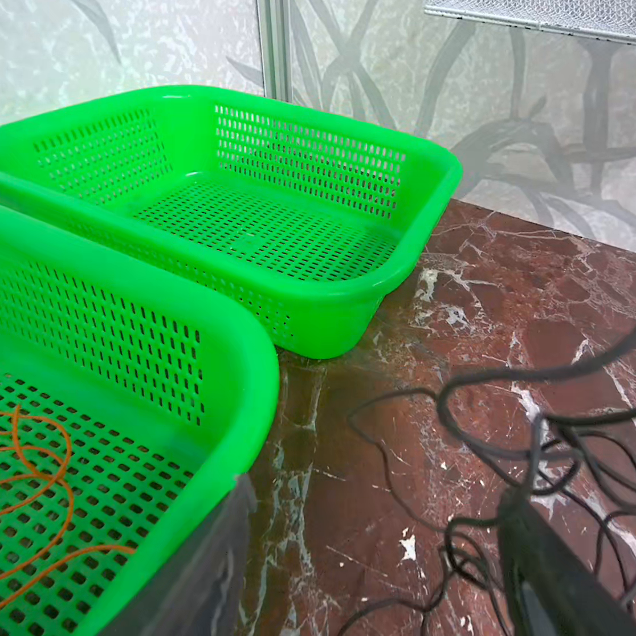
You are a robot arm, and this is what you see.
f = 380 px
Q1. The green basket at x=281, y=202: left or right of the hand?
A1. left

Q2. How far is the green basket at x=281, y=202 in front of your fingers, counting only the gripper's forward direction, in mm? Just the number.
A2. 399

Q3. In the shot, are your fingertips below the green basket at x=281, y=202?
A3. yes

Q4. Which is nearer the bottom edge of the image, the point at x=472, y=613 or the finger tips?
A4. the point at x=472, y=613

